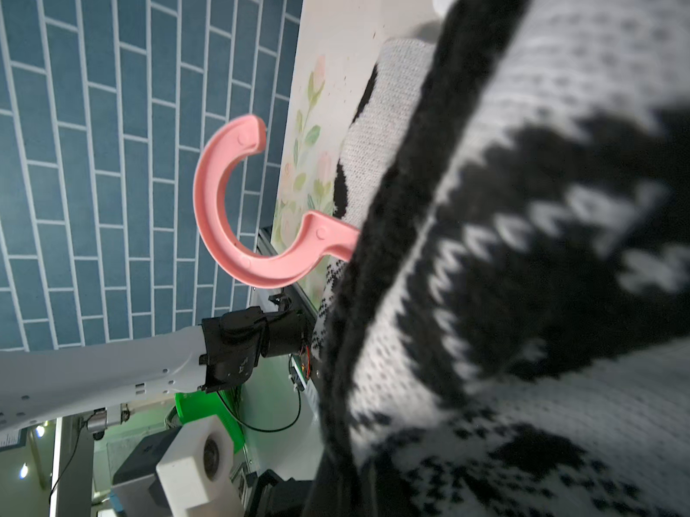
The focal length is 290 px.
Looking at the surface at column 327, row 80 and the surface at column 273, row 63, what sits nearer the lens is the surface at column 327, row 80.
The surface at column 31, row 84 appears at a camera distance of 43.1 centimeters.
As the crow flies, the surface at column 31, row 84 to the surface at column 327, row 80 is 42.9 centimeters.
